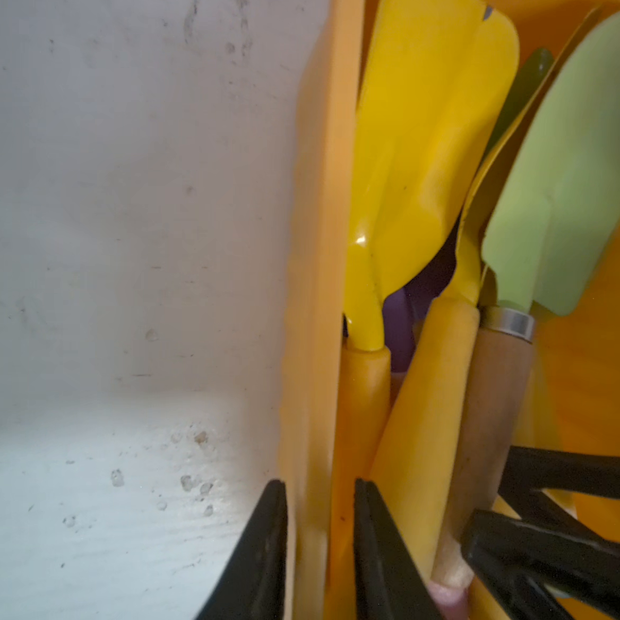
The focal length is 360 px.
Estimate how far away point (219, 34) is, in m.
0.118
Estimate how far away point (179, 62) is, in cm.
11.4
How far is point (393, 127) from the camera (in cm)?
11.0
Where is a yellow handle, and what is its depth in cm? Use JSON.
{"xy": [411, 472], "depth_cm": 11.9}
